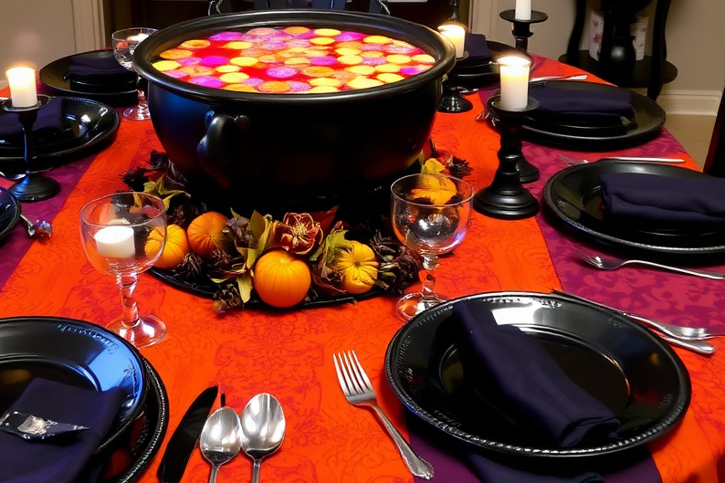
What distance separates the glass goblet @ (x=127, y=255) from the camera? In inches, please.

48.0 in

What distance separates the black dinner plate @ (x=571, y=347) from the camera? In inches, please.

47.3 in

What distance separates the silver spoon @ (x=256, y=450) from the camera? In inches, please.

42.5 in

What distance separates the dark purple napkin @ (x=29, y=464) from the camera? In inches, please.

40.3 in

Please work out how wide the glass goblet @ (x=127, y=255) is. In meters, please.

0.075 m

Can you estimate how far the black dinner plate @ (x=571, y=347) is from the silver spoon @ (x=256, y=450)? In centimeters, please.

33.1 cm

